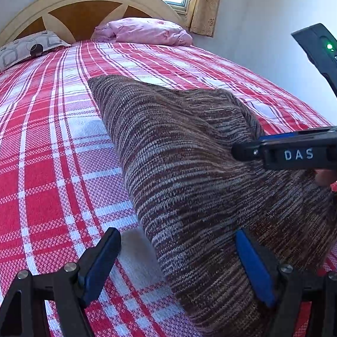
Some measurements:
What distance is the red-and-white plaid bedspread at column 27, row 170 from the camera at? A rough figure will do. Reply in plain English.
Close to 0.14m.

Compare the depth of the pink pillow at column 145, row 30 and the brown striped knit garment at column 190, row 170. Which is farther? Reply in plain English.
The pink pillow is the farther one.

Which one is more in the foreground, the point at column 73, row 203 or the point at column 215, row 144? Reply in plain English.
The point at column 73, row 203 sits closer.

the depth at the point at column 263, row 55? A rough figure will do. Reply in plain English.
Approximately 1.37m.

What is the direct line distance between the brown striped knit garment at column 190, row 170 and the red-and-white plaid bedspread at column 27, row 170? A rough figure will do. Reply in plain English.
~0.15m

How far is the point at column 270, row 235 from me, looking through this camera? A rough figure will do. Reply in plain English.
I'd estimate 0.11m.

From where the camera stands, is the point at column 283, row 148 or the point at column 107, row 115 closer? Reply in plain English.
The closer one is the point at column 283, row 148.

